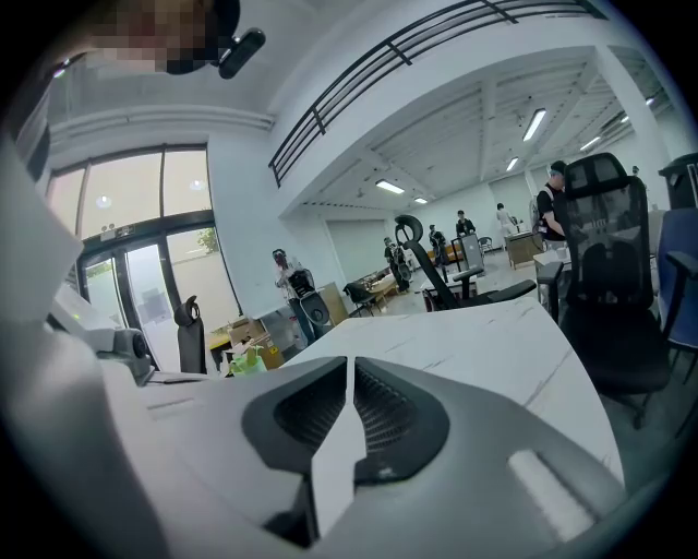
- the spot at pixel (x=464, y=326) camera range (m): 0.4
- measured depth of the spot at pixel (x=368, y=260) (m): 4.9
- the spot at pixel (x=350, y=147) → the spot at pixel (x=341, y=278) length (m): 2.8
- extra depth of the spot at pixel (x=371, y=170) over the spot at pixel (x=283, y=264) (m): 0.8
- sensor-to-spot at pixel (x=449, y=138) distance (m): 2.1
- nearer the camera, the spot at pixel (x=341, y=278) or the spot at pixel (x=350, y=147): spot at pixel (x=350, y=147)
